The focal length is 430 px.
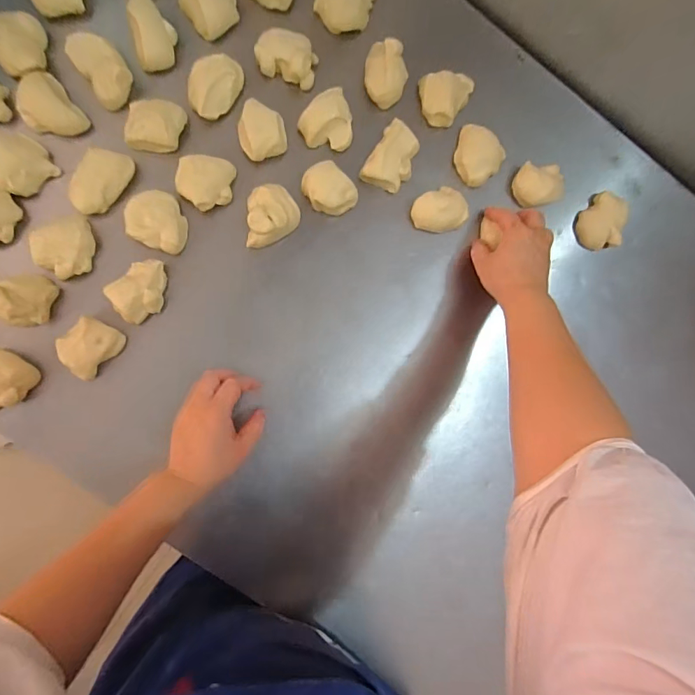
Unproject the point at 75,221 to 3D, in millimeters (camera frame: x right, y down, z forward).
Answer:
(-311, -144, 492)

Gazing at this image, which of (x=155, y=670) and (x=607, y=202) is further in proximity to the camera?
(x=607, y=202)

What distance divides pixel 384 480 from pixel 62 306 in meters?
0.452

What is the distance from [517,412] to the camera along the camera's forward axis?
376 mm

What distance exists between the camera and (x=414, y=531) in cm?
54.8

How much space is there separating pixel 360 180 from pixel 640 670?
0.528 metres

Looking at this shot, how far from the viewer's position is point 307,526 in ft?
1.810

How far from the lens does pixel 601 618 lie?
8.57 inches

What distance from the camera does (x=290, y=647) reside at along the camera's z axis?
415 millimetres

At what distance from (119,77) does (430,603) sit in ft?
2.376

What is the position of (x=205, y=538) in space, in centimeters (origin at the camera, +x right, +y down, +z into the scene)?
(-17.7, 23.8, 52.7)

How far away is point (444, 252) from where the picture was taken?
22.47 inches

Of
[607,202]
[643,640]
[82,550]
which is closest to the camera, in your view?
[643,640]

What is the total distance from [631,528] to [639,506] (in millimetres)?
19

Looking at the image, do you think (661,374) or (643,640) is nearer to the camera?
(643,640)

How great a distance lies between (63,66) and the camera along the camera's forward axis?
1.691 feet

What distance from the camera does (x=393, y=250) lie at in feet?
1.854

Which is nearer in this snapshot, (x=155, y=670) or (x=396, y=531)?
(x=155, y=670)

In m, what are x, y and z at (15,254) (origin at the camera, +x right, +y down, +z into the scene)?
(-0.393, -0.110, 0.506)

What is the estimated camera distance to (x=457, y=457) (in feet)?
1.842

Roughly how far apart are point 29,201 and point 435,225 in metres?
0.488

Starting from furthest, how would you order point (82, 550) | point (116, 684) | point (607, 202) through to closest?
point (607, 202)
point (116, 684)
point (82, 550)

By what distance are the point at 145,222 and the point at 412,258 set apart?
32.7 cm
